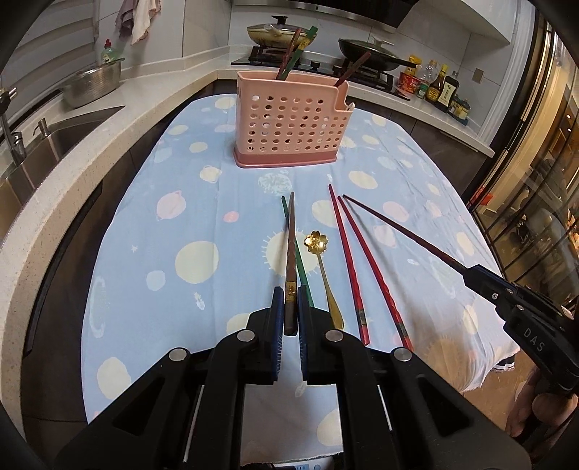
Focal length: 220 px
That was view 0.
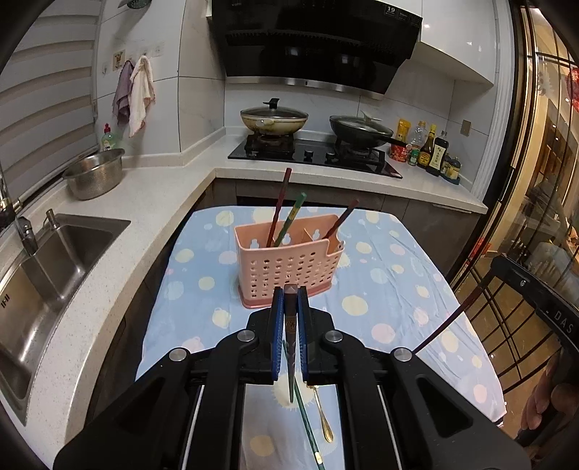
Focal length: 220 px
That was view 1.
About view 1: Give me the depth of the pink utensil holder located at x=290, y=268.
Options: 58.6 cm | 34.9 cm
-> 34.9 cm
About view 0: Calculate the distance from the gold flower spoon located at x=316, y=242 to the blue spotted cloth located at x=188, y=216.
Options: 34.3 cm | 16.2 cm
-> 16.2 cm
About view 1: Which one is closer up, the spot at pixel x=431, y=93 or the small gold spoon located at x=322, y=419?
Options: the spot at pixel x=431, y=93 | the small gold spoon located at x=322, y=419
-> the small gold spoon located at x=322, y=419
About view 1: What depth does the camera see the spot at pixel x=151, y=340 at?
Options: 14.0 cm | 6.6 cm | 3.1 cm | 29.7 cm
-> 29.7 cm
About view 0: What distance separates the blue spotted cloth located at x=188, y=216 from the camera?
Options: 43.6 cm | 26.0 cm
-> 26.0 cm
